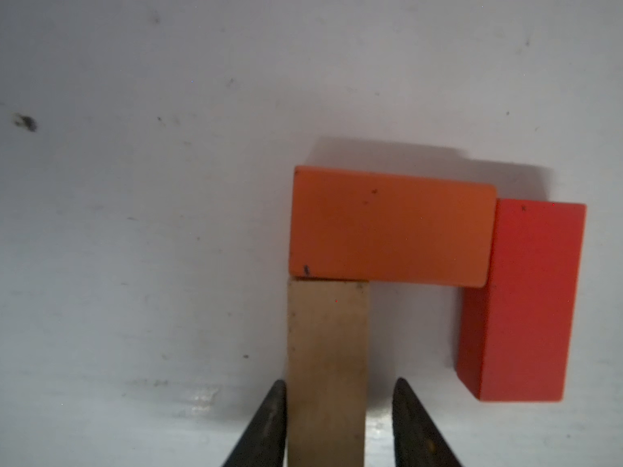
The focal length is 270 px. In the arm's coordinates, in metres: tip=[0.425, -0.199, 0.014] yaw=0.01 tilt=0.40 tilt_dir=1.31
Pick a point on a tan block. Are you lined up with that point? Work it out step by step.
Tan block: pixel (327, 357)
Going straight down, the gripper lands at: (339, 391)
Gap right in the image ≈ -0.005 m
Gap up in the image ≈ 0.018 m
Image right, in the arm's axes = (cos(yaw), sin(yaw)) = (cos(0.01), sin(0.01)) = (1.000, 0.010)
Image up, in the arm's axes = (-sin(yaw), cos(yaw)) = (-0.010, 1.000)
Move = gap right × image right + gap up × image up = -0.005 × (1.000, 0.010) + 0.018 × (-0.010, 1.000) = (-0.005, 0.018) m
Target = tip + move = (0.425, -0.199) + (-0.005, 0.018) = (0.420, -0.181) m
Distance to move = √((-0.005)² + 0.018²) = 0.019 m
Lined up (within 0.02 m)? 0.019 < 0.02, so yes
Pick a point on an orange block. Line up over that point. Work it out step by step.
Orange block: pixel (390, 227)
Going straight down, the gripper lands at: (339, 391)
Gap right in the image ≈ 0.014 m
Gap up in the image ≈ 0.054 m
Image right, in the arm's axes = (cos(yaw), sin(yaw)) = (cos(0.01), sin(0.01)) = (1.000, 0.010)
Image up, in the arm's axes = (-sin(yaw), cos(yaw)) = (-0.010, 1.000)
Move = gap right × image right + gap up × image up = 0.014 × (1.000, 0.010) + 0.054 × (-0.010, 1.000) = (0.013, 0.054) m
Target = tip + move = (0.425, -0.199) + (0.013, 0.054) = (0.438, -0.145) m
Distance to move = √(0.013² + 0.054²) = 0.056 m
Lined up already (within 0.02 m)? 0.056 ≥ 0.02, so no
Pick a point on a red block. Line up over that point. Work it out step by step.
Red block: pixel (520, 302)
Going straight down, the gripper lands at: (339, 391)
Gap right in the image ≈ 0.054 m
Gap up in the image ≈ 0.032 m
Image right, in the arm's axes = (cos(yaw), sin(yaw)) = (cos(0.01), sin(0.01)) = (1.000, 0.010)
Image up, in the arm's axes = (-sin(yaw), cos(yaw)) = (-0.010, 1.000)
Move = gap right × image right + gap up × image up = 0.054 × (1.000, 0.010) + 0.032 × (-0.010, 1.000) = (0.054, 0.033) m
Target = tip + move = (0.425, -0.199) + (0.054, 0.033) = (0.479, -0.166) m
Distance to move = √(0.054² + 0.033²) = 0.063 m
Lined up already (within 0.02 m)? 0.063 ≥ 0.02, so no
